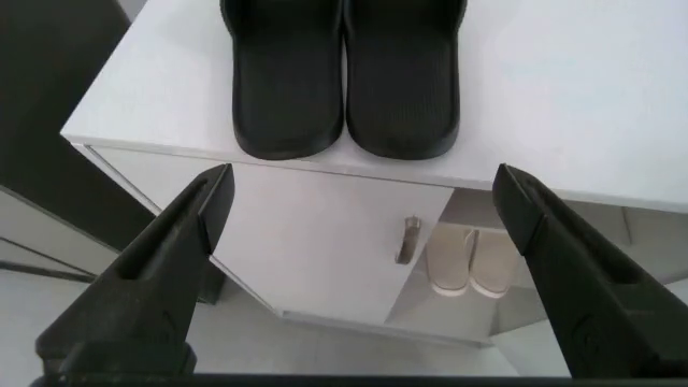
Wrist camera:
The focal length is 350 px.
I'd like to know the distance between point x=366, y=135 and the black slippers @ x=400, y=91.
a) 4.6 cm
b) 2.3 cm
a
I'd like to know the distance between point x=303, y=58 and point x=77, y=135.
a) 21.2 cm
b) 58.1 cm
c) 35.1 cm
a
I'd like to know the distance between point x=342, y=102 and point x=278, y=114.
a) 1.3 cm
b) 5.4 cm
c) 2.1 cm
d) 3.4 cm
b
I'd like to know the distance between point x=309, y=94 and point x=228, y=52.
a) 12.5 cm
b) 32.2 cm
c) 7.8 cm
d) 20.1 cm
a
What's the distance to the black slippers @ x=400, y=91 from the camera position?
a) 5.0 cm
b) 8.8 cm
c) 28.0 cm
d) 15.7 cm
c
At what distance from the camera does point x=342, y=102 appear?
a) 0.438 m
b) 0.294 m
b
